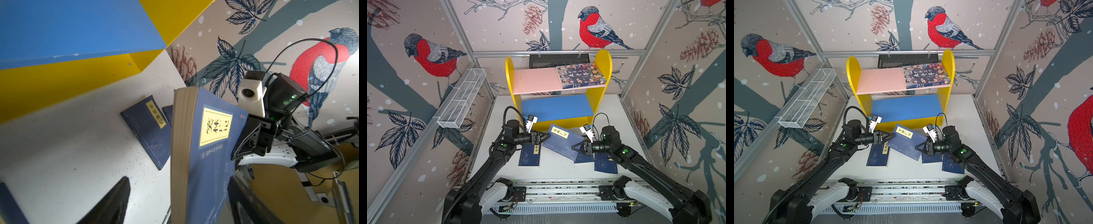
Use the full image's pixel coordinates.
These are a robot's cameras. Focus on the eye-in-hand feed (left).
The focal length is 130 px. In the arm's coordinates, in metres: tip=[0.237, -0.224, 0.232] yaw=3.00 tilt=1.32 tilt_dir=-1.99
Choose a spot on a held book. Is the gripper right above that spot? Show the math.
Held book: pixel (211, 155)
Going straight down, the gripper lands at: (177, 182)
Gap right in the picture ≈ 0.038 m
Gap up in the picture ≈ 0.028 m
Picture right, in the arm's axes = (cos(yaw), sin(yaw)) = (cos(3.00), sin(3.00)) = (-0.990, 0.141)
Picture up, in the arm's axes = (-sin(yaw), cos(yaw)) = (-0.141, -0.990)
Move = gap right × picture right + gap up × picture up = 0.038 × (-0.990, 0.141) + 0.028 × (-0.141, -0.990) = (-0.042, -0.022) m
New position = tip + move = (0.237, -0.224) + (-0.042, -0.022) = (0.195, -0.246) m
Length of the move = √((-0.042)² + (-0.022)²) = 0.047 m
Lined up (within 0.02 m)? 0.047 ≥ 0.02, so no
